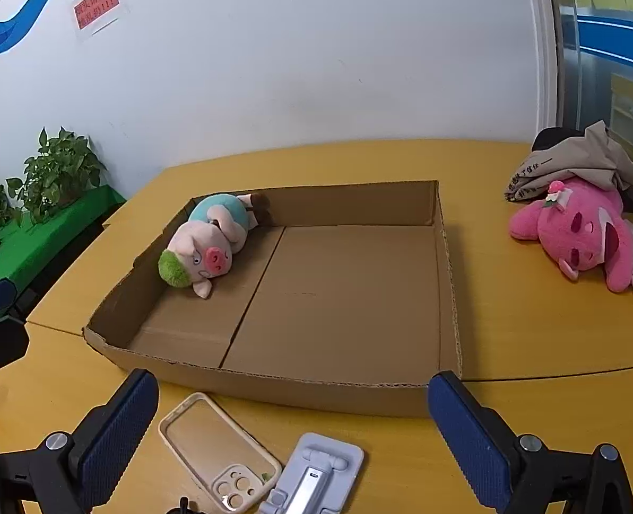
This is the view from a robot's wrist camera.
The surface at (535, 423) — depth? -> Its depth is about 24.0 cm.
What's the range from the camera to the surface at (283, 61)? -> Approximately 81.8 cm.
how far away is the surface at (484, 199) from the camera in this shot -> Estimated at 57.7 cm.
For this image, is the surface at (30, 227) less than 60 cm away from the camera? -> No
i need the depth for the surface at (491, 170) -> Looks like 67.7 cm.
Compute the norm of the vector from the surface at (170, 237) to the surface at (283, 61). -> I get 63.8 cm.
